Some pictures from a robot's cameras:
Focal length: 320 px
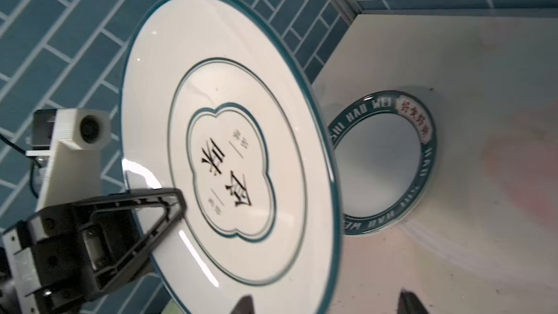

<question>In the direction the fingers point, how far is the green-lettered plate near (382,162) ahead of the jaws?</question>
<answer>0.325 m forward.</answer>
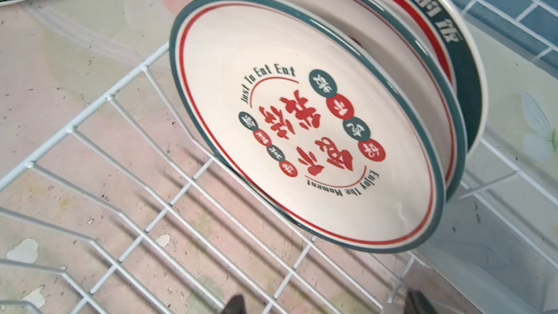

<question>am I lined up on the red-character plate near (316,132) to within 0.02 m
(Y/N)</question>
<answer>Y</answer>
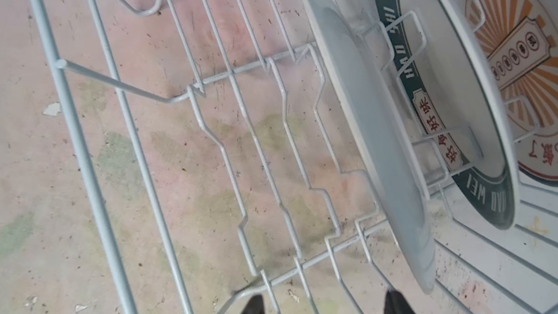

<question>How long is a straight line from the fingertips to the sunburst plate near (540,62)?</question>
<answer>approx 0.185 m</answer>
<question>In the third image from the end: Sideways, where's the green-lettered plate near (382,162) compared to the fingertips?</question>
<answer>0.089 m to the right, roughly.</answer>
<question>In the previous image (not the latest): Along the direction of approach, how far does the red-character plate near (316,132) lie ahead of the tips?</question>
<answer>About 0.119 m along the axis.</answer>
